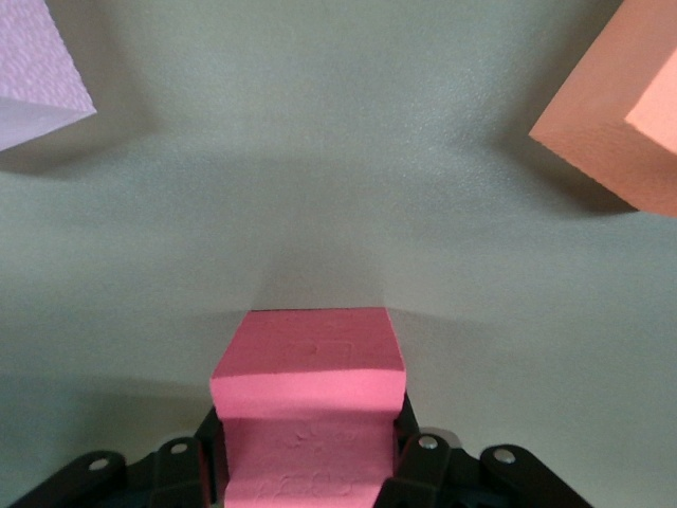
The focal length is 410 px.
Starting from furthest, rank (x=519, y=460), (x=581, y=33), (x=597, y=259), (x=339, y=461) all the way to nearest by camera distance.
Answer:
(x=597, y=259), (x=581, y=33), (x=339, y=461), (x=519, y=460)

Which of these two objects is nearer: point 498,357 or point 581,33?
point 581,33

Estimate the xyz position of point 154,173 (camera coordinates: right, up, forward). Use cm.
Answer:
(-7.8, 3.4, 17.0)

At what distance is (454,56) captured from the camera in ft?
0.512

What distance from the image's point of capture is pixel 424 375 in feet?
0.619

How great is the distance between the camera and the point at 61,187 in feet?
0.564

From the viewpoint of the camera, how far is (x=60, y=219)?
0.175m

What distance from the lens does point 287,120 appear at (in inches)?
6.46

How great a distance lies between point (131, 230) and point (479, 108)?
0.502 feet

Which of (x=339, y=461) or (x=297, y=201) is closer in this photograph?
(x=339, y=461)

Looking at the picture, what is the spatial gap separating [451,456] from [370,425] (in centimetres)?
2.4

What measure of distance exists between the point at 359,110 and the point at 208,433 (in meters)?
0.127

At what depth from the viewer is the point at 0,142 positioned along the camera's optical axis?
0.158 meters

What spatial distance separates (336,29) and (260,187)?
0.068m

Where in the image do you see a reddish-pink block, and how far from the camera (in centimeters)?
(309,393), 12.1 centimeters

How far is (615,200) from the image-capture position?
16.7 centimetres

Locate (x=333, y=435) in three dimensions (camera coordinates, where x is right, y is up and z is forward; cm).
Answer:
(-0.2, -5.4, 12.3)

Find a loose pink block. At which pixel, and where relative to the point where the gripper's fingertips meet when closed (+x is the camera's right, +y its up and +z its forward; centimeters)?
(32, 74), offset (-9.2, 12.0, -2.9)

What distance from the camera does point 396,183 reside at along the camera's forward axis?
16.9cm

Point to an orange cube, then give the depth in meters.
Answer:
(624,118), 0.104 meters
